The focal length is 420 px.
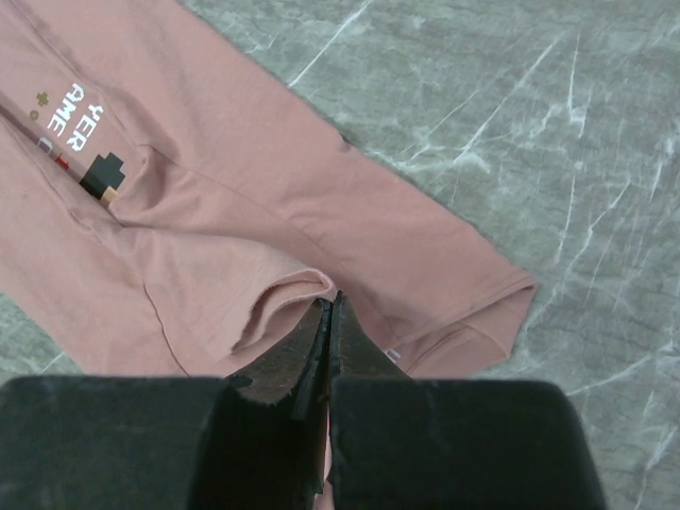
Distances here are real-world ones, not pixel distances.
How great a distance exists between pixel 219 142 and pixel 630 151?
0.266 metres

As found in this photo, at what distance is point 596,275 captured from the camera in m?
0.263

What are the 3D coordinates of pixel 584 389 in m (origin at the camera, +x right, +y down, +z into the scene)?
(0.151, 0.087, 0.265)

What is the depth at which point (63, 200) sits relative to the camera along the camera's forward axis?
0.297 metres

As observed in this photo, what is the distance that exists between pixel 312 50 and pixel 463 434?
11.70 inches

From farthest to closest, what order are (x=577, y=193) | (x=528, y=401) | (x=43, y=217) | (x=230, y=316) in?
(x=43, y=217) → (x=577, y=193) → (x=230, y=316) → (x=528, y=401)

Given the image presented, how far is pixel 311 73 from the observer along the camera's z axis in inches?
11.21

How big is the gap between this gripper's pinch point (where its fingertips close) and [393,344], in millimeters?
127

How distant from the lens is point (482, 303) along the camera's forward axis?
0.824 ft

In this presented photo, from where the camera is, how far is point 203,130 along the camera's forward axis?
0.285 meters

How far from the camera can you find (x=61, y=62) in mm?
304

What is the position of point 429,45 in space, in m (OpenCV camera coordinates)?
(0.054, -0.137, 0.274)

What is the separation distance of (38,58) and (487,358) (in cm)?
38.7

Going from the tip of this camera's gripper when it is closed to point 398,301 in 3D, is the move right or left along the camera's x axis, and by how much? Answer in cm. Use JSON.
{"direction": "right", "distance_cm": 3.7}

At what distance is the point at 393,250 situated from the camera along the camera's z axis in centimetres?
27.0

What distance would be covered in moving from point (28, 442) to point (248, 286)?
0.207 meters

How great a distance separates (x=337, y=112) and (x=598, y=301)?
0.210 meters

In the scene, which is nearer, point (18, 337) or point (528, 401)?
point (528, 401)

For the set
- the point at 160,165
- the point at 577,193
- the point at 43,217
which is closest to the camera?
the point at 577,193

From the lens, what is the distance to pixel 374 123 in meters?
0.280

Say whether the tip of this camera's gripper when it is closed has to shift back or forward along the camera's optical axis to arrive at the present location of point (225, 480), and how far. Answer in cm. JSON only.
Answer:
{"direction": "back", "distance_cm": 11.3}

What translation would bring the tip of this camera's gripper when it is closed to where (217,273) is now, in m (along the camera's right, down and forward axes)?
(-0.074, -0.006, 0.104)

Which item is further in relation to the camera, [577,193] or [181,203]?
[181,203]

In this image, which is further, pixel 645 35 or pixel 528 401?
pixel 645 35

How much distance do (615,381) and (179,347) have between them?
28.9 centimetres

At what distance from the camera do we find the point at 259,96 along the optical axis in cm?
28.2

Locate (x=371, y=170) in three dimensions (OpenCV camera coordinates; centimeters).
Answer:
(1.5, -5.3, 26.8)
